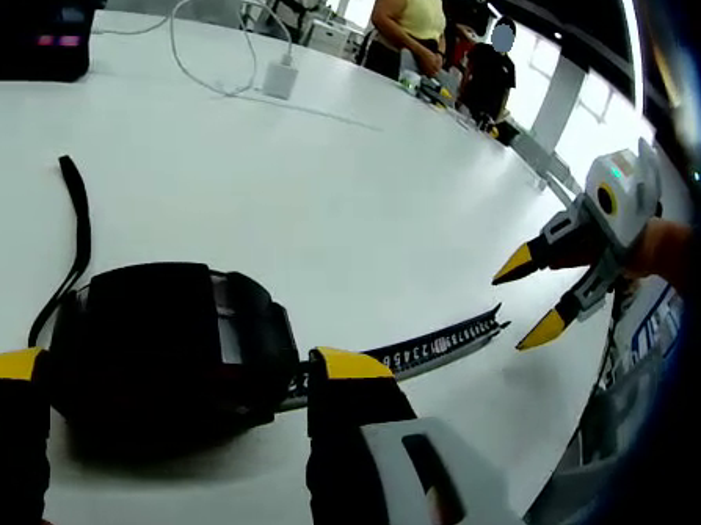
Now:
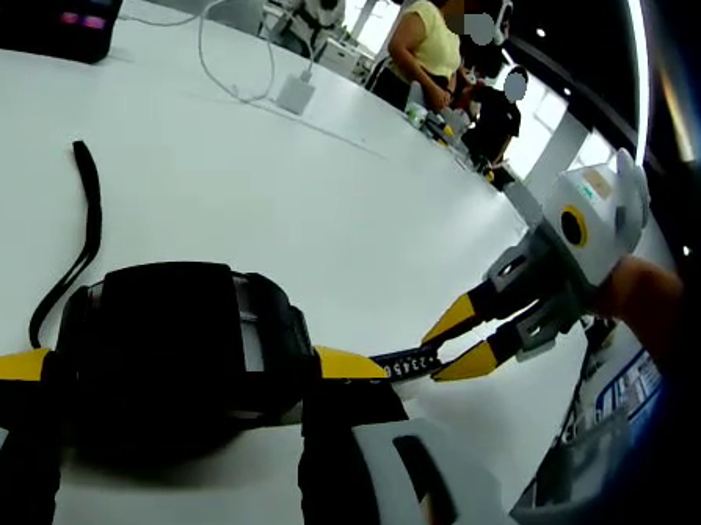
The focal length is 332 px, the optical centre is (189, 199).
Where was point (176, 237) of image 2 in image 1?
[166, 237]
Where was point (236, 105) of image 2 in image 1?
[220, 100]
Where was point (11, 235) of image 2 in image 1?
[7, 256]
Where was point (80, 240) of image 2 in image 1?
[72, 251]
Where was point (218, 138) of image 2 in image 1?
[204, 134]
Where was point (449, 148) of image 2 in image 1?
[448, 110]
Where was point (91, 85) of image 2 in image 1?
[75, 102]
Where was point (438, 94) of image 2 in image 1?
[429, 58]
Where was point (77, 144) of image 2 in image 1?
[63, 159]
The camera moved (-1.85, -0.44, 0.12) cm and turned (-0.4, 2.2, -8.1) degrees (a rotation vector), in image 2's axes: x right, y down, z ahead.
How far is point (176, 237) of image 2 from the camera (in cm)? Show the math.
Same point in image 1: (166, 237)
Lens distortion: small
Corrected for the turn = (166, 237) rotated by (0.4, -2.2, 8.1) degrees = (148, 230)
Parallax in x = 148 − 176 = -28 px
Pixels from centre = 148 − 189 = -41 px
Depth = (focal length × move right − pixels from centre × move ahead) ÷ parallax = (332 × (-1.85) − (-41) × 0.12) ÷ (-28) = (-614.2 − (-4.92)) ÷ (-28) = -609.28 ÷ (-28) = 21.8 cm
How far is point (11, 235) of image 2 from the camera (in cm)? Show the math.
Same point in image 1: (7, 256)
Lens distortion: too large to triangulate
Depth ≈ 17.8 cm
